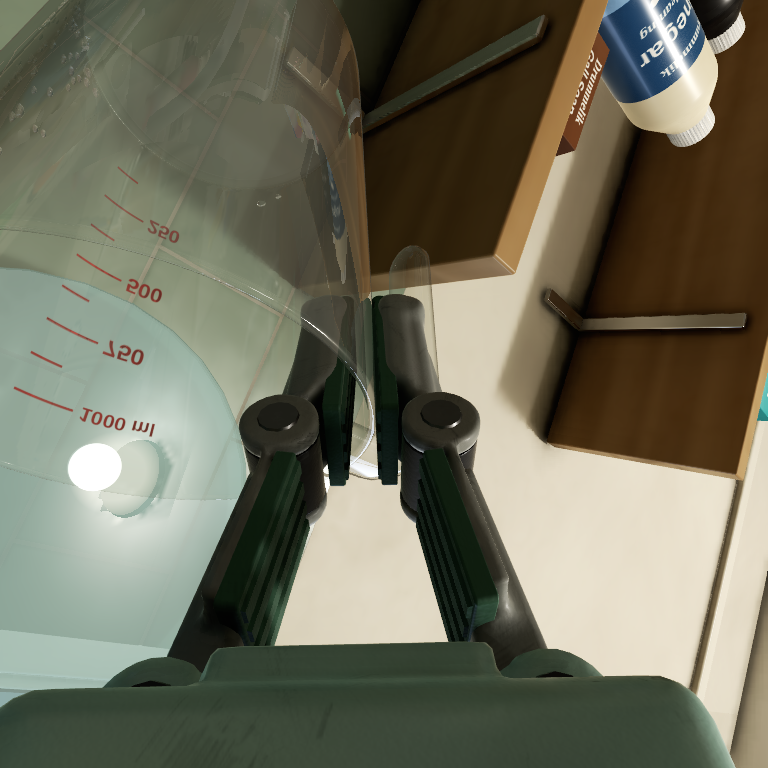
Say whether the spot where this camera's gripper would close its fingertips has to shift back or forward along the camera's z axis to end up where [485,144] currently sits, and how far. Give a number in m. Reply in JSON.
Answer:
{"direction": "forward", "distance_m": 0.171}

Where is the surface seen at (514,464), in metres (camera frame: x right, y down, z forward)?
(0.146, 0.090, 0.604)

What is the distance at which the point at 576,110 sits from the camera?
0.360 meters

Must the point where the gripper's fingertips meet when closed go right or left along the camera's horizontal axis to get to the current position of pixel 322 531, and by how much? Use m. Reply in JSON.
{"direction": "left", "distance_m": 0.046}

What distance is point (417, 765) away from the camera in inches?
1.86

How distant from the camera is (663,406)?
54.4 centimetres

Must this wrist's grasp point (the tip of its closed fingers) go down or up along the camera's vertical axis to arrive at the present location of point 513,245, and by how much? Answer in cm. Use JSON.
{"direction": "up", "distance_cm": 6.5}

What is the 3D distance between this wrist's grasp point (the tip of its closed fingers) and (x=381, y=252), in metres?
0.222

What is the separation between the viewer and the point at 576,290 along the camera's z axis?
65.6 centimetres

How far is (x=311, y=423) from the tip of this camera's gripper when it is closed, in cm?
3.8

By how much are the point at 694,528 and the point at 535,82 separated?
857mm

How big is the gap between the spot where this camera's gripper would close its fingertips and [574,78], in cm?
25.1

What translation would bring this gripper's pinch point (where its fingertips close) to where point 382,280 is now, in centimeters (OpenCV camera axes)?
(0.4, -6.1, 20.7)

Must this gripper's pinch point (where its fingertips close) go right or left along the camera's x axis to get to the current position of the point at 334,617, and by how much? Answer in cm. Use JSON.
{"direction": "left", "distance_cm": 3.7}

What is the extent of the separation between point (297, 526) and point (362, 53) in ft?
1.499

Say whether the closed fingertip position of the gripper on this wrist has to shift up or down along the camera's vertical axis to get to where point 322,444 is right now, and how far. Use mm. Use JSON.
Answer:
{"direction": "down", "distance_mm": 18}

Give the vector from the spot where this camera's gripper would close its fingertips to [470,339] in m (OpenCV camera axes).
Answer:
(0.093, -0.040, 0.412)

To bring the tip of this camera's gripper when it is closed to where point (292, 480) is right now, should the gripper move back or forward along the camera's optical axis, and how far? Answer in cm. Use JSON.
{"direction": "back", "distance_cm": 4.3}

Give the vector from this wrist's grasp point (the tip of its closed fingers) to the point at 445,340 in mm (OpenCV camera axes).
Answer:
(65, -38, 390)

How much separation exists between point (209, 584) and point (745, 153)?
722mm
